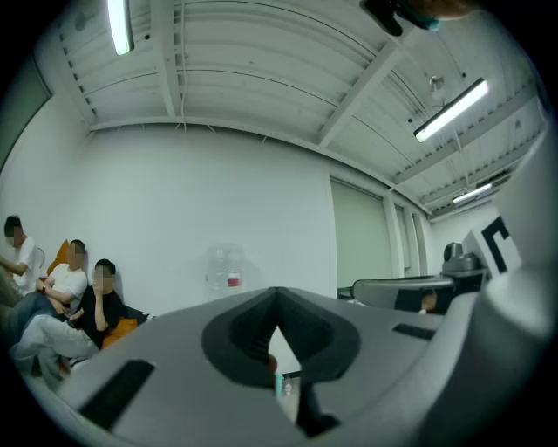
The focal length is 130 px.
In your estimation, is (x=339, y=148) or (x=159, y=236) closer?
(x=159, y=236)

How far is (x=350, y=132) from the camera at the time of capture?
1461 millimetres

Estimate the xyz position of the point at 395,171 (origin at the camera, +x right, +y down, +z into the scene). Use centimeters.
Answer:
(228.5, -101.3, 197.2)

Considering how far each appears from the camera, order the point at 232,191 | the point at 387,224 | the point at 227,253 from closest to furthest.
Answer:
the point at 227,253
the point at 232,191
the point at 387,224

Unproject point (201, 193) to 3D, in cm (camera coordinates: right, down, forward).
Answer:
(-73.6, -28.7, 114.4)

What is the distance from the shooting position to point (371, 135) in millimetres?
1444

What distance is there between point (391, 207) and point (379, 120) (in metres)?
1.668

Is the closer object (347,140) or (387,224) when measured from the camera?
(347,140)

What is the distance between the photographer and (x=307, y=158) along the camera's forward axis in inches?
66.65

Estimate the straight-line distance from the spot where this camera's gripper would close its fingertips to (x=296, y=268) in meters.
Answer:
1.190

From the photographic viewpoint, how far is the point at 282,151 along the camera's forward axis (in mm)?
1589

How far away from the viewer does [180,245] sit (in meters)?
0.968

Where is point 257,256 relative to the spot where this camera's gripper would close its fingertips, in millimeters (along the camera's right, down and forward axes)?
(-194, 242, 1037)

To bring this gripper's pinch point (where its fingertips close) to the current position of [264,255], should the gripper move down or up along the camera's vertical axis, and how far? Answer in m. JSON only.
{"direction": "down", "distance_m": 0.238}

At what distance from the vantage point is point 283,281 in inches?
45.30

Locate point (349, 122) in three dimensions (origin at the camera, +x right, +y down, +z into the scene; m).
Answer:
(0.915, -1.305, 1.337)

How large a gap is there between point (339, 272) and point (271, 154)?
171.0 centimetres

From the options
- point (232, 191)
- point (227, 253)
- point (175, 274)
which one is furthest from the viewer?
point (232, 191)

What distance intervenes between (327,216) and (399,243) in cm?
179.5

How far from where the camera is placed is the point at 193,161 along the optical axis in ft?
3.931

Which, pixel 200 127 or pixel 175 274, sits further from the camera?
pixel 200 127

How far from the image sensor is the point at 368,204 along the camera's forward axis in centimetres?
210.5

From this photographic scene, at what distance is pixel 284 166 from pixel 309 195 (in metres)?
0.469

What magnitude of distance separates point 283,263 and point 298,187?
87.0cm

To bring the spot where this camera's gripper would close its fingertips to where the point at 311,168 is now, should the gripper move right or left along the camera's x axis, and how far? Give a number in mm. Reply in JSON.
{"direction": "right", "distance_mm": 436}

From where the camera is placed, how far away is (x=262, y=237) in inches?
47.54

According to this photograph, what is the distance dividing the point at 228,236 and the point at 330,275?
1.119m
